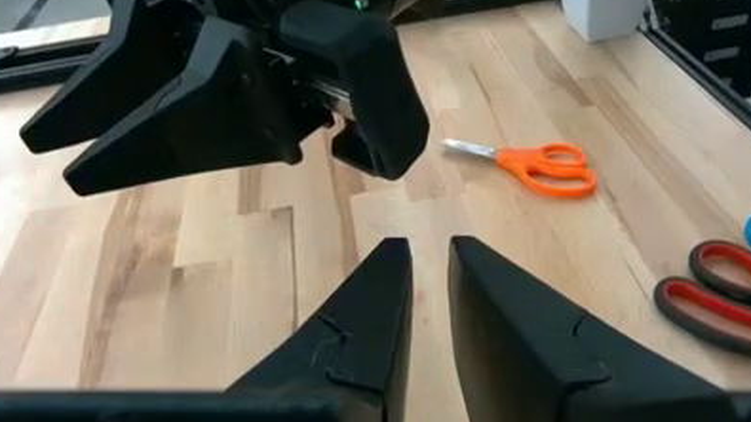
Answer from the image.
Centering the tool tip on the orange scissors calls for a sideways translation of 12.8 centimeters right.
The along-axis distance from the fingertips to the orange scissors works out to 34.6 centimeters.
